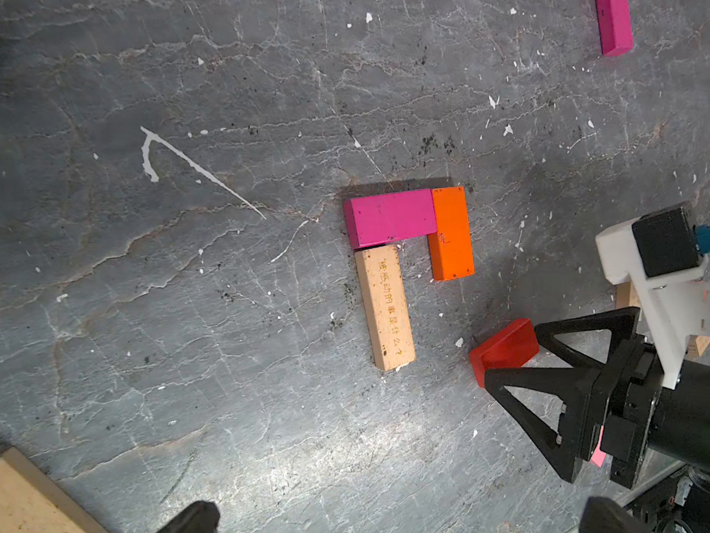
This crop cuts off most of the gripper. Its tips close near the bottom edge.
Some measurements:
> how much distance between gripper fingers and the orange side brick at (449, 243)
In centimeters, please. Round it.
20
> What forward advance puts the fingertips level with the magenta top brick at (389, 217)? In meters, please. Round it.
0.18
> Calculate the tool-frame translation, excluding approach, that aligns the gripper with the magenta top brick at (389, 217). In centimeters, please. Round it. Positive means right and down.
[-1, -3]
